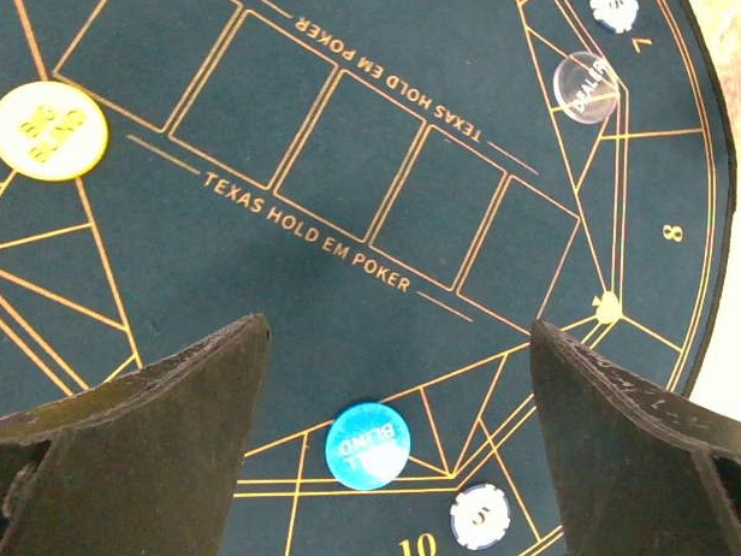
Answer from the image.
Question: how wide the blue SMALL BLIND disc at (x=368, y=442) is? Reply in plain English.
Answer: The real-world width of the blue SMALL BLIND disc at (x=368, y=442) is close to 5 centimetres.

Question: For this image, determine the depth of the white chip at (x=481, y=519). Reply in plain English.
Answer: Relative to the camera, the white chip at (x=481, y=519) sits at a depth of 32 centimetres.

